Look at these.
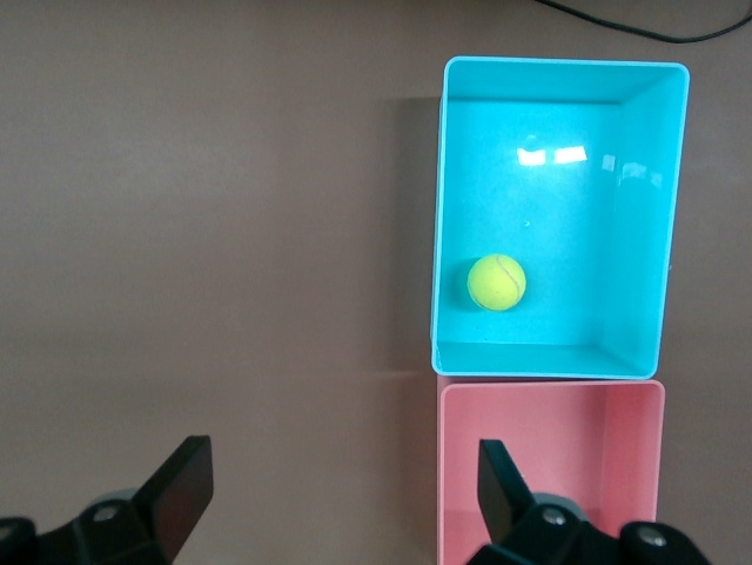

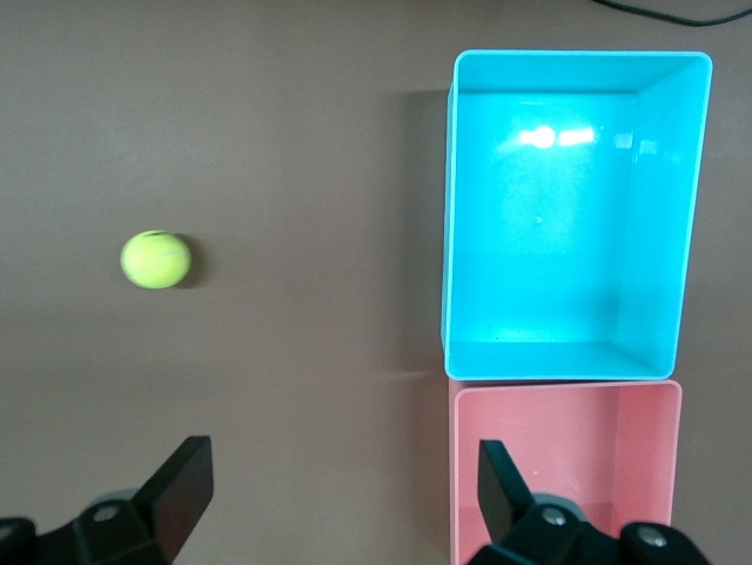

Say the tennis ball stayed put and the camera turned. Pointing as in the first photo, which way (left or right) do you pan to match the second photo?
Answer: right
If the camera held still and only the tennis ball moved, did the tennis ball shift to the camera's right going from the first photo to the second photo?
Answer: no
